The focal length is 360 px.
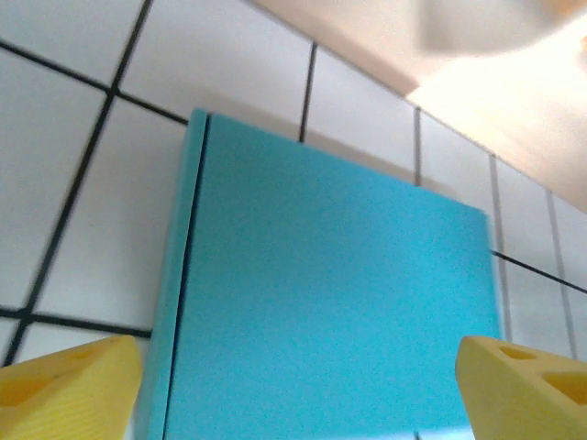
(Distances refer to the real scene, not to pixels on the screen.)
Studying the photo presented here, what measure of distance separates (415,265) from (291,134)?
0.101m

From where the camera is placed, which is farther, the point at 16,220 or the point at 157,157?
the point at 157,157

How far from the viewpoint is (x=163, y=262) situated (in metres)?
0.154

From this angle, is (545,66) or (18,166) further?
(545,66)

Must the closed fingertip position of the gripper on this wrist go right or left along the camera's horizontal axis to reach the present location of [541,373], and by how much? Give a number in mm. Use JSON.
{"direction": "right", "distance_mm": 47}

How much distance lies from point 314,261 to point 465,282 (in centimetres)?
10.9

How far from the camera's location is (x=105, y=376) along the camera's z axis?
7.8 cm

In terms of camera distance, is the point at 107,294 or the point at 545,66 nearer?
the point at 107,294

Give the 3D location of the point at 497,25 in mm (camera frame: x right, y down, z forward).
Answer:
(123, -118, 215)

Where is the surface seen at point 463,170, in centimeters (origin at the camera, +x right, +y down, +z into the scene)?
(14.2, -4.2, 29.8)

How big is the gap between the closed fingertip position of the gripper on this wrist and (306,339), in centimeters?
5.8

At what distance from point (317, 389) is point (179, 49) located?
0.176 m

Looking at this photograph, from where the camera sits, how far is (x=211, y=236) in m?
0.141

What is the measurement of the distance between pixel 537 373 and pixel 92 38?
203mm

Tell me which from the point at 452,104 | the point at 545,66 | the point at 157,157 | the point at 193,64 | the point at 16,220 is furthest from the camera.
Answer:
the point at 452,104

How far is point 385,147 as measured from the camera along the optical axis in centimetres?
25.3

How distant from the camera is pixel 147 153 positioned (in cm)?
16.4

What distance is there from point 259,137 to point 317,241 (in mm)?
54

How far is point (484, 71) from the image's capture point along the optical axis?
0.247 meters

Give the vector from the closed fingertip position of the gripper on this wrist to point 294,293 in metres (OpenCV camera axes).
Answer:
(0.000, -0.004, 0.059)

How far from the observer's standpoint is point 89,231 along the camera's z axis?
0.144 metres

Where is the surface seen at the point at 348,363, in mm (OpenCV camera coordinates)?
(25, 62, 158)

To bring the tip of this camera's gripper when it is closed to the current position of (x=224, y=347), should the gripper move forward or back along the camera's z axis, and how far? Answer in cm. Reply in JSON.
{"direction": "forward", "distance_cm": 3.8}

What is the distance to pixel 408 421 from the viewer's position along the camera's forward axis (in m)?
0.167

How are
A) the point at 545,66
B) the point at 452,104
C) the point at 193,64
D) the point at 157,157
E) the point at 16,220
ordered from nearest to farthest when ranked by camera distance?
the point at 16,220, the point at 157,157, the point at 193,64, the point at 545,66, the point at 452,104

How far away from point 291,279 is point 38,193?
0.104m

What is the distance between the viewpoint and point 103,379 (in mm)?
77
